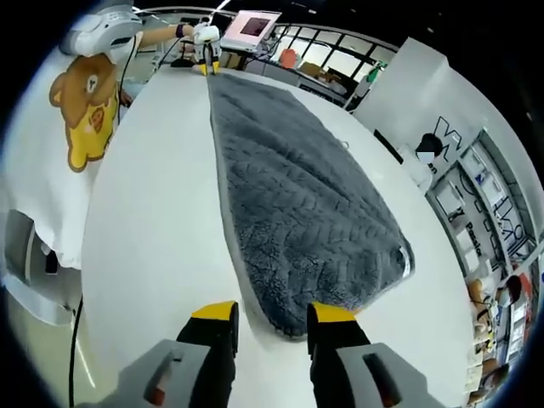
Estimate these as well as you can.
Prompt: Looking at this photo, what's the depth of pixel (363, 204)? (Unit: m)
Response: 0.278m

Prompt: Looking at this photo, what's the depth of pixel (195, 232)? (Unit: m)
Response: 0.149m

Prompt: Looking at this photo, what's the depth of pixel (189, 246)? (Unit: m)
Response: 0.139m

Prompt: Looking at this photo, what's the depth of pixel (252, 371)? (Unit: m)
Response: 0.098m

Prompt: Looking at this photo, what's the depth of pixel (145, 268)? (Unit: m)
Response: 0.111m

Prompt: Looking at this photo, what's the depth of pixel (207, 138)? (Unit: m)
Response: 0.232m

